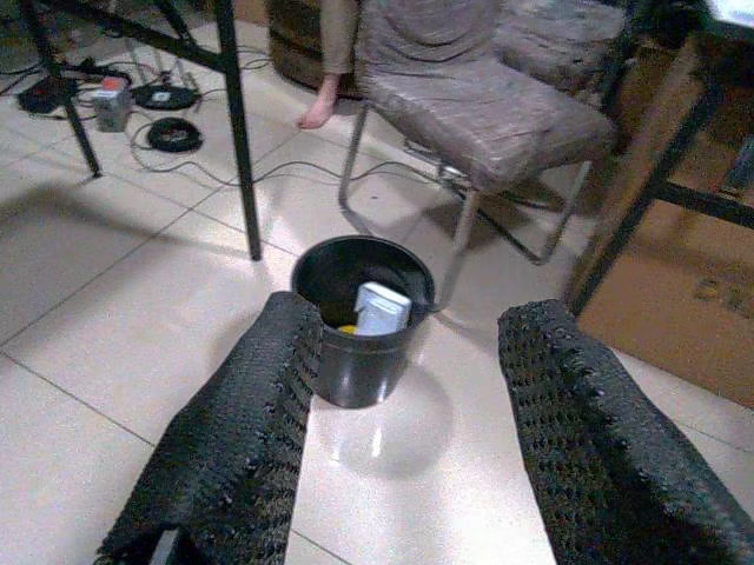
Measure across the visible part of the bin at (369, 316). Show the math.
Physical size ≈ 31.8 cm
Endpoints: (352, 235), (387, 396)
Apparent size = √((387 − 352)² + (396 − 235)²) = 165 px
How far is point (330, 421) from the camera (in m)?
0.914
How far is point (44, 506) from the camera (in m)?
0.767
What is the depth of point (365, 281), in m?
0.978
